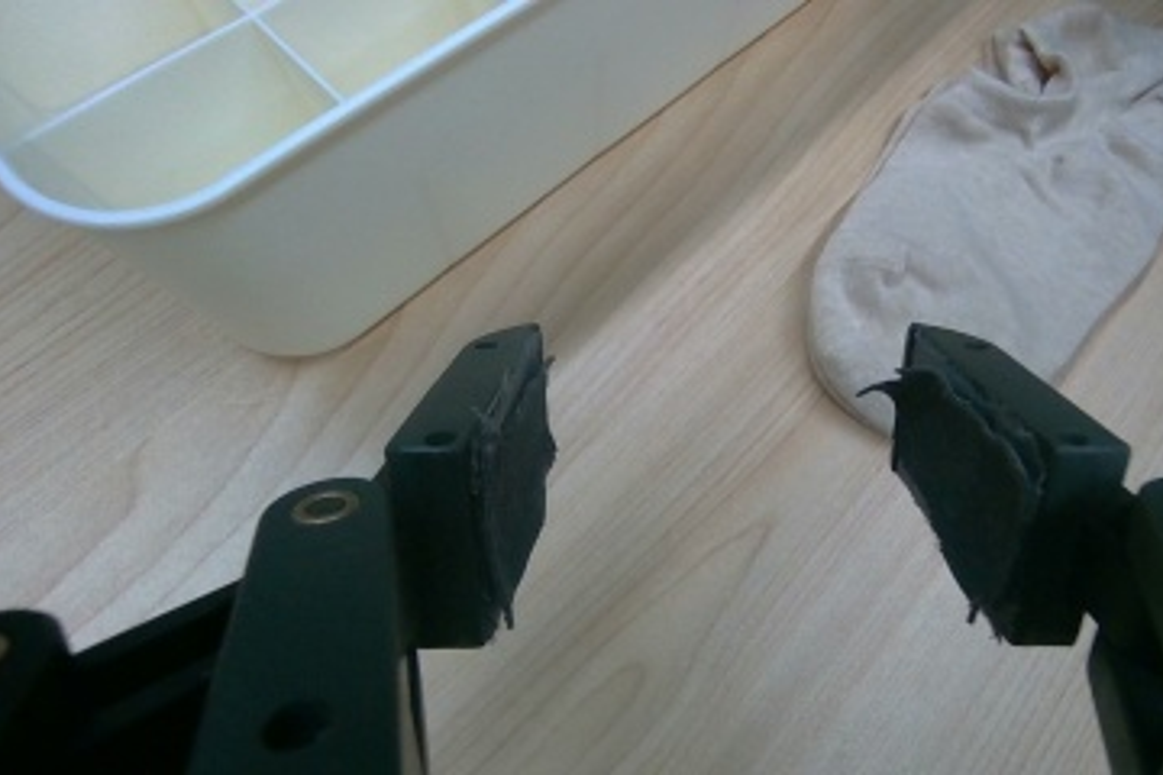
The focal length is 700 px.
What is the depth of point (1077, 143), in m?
0.24
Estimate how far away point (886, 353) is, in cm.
20.5
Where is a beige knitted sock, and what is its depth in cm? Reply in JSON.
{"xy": [990, 243], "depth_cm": 22.4}
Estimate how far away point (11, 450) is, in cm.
17.6
